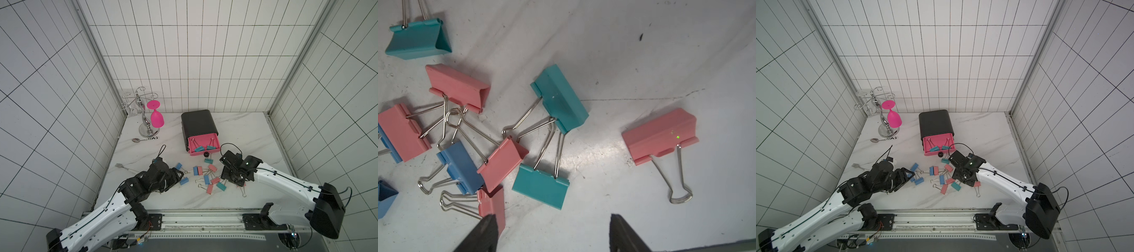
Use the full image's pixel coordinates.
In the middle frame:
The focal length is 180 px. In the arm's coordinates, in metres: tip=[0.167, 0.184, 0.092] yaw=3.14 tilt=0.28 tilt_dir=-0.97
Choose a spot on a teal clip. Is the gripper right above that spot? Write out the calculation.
Teal clip: at (540, 186)
Going straight down, the gripper lands at: (567, 162)
Error right in the picture ≈ -0.024 m
Error up in the picture ≈ -0.019 m
Picture right, in the arm's axes = (cos(yaw), sin(yaw)) = (cos(3.14), sin(3.14)) = (-1.000, 0.002)
Picture up, in the arm's axes = (-sin(yaw), cos(yaw)) = (-0.002, -1.000)
Move = error right · picture right + error up · picture up = -0.024 · (-1.000, 0.002) + (-0.019) · (-0.002, -1.000) = (0.024, 0.019) m
Goal = tip + move = (0.167, 0.184) + (0.024, 0.019) = (0.191, 0.203) m
Distance to move = √(0.024² + 0.019²) = 0.031 m
Lined up (within 0.02 m)? 0.031 ≥ 0.02, so no
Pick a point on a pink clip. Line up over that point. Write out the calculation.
Pink clip: at (658, 135)
Going straight down, the gripper lands at: (567, 162)
Error right in the picture ≈ 0.071 m
Error up in the picture ≈ 0.032 m
Picture right, in the arm's axes = (cos(yaw), sin(yaw)) = (cos(3.14), sin(3.14)) = (-1.000, 0.002)
Picture up, in the arm's axes = (-sin(yaw), cos(yaw)) = (-0.002, -1.000)
Move = error right · picture right + error up · picture up = 0.071 · (-1.000, 0.002) + 0.032 · (-0.002, -1.000) = (-0.071, -0.032) m
Goal = tip + move = (0.167, 0.184) + (-0.071, -0.032) = (0.096, 0.152) m
Distance to move = √((-0.071)² + (-0.032)²) = 0.078 m
Lined up already (within 0.02 m)? 0.078 ≥ 0.02, so no
